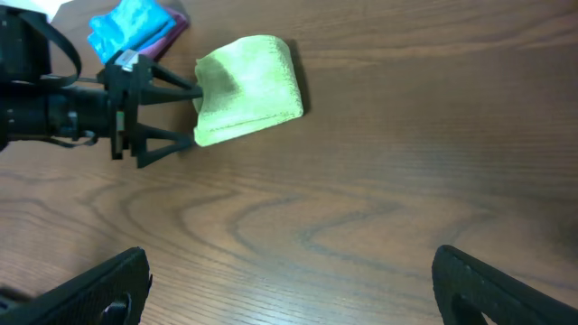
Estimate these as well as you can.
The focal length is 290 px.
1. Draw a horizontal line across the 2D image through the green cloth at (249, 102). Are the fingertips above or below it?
below
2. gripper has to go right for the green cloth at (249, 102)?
no
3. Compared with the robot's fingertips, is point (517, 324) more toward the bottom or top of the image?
bottom
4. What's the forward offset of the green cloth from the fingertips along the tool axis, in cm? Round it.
30
